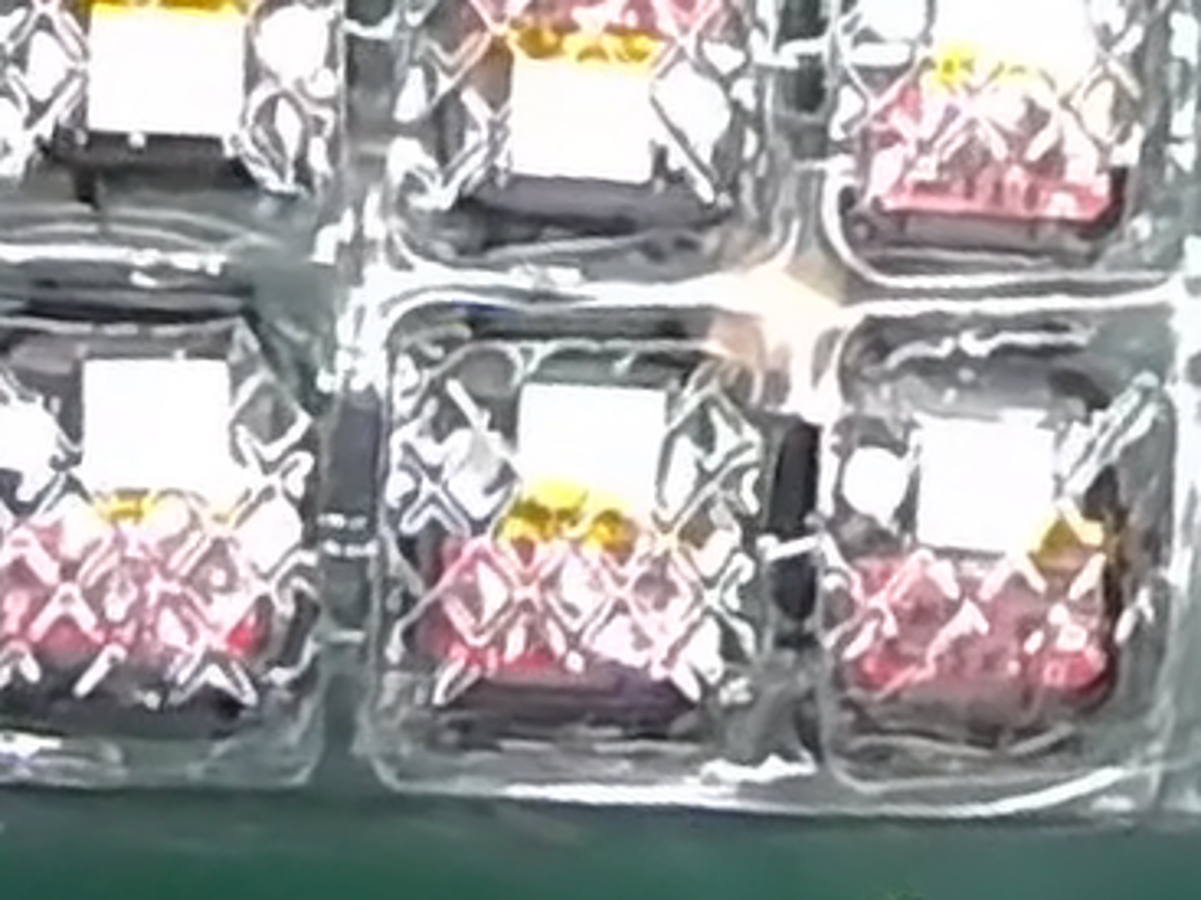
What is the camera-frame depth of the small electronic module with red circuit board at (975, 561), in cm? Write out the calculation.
Edges: (975, 328), (975, 745)
Physical size across the line of sight ≈ 4.8 cm
Size in pixels = 745 - 328 = 417 px
Focal length ≈ 2290 px
Distance from the camera = focal length × physical size / size in pixels = 2290 × 4.8 / 417 = 26.4 cm
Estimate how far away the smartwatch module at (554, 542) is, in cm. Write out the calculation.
Edges: (575, 347), (575, 734)
Physical size across the line of sight ≈ 4.3 cm
Size in pixels = 734 - 347 = 387 px
Distance from the camera = focal length × physical size / size in pixels = 2290 × 4.3 / 387 = 25.4 cm
